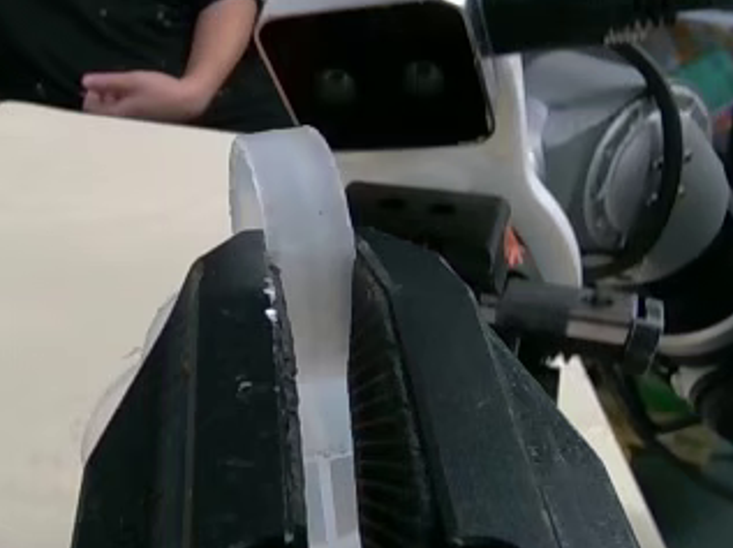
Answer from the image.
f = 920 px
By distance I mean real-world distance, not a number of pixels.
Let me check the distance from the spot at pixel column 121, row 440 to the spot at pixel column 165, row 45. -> 105.1 centimeters
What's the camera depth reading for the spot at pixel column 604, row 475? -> 7.1 centimeters
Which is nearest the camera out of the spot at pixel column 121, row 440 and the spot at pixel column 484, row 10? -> The spot at pixel column 121, row 440
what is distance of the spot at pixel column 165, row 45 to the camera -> 105.5 centimeters
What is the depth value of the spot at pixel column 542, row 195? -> 19.5 centimeters
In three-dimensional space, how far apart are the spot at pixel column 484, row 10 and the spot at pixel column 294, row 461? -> 12.0 centimeters
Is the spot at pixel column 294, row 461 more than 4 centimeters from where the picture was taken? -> Yes
